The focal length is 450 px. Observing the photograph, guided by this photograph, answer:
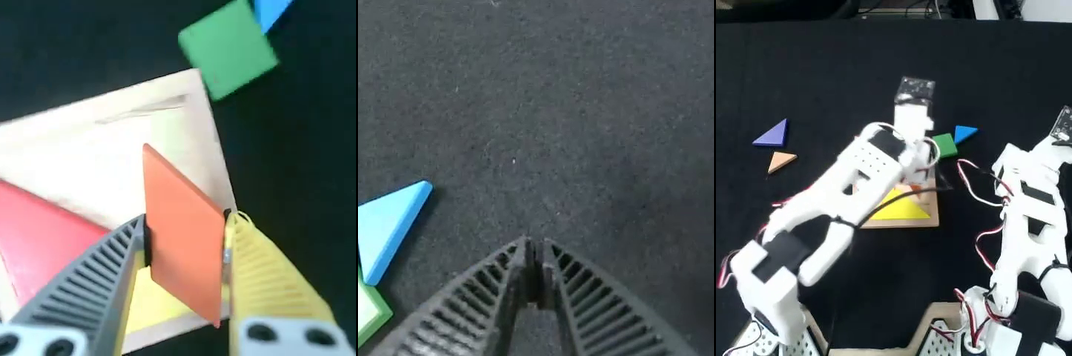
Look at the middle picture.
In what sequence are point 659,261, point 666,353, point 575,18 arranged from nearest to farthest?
point 666,353, point 659,261, point 575,18

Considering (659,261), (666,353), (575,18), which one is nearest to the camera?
(666,353)

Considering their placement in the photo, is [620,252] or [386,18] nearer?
[620,252]

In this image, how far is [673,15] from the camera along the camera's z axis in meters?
0.197

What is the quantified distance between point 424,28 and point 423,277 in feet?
0.407

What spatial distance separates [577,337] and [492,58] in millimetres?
155

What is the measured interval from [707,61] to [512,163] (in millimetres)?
93

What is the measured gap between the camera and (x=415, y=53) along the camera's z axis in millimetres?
227

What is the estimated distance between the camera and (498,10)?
22.3cm

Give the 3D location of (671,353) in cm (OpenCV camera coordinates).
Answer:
(2.6, 3.4, 8.5)

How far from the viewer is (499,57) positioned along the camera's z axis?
0.214 meters

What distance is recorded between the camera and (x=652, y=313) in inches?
3.75

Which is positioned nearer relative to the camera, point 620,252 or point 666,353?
point 666,353

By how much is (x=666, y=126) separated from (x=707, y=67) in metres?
0.031

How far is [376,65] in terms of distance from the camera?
0.231m

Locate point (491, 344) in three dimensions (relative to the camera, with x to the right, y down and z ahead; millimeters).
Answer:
(-9, 35, 93)

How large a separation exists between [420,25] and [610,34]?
0.097 m

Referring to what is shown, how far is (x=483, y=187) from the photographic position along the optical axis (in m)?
0.193

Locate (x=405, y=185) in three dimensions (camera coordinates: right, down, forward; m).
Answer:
(-0.058, 0.003, 0.203)

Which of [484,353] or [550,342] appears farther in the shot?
[550,342]

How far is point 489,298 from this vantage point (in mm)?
105

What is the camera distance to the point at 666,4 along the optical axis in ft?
0.657

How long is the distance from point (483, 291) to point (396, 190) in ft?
0.362
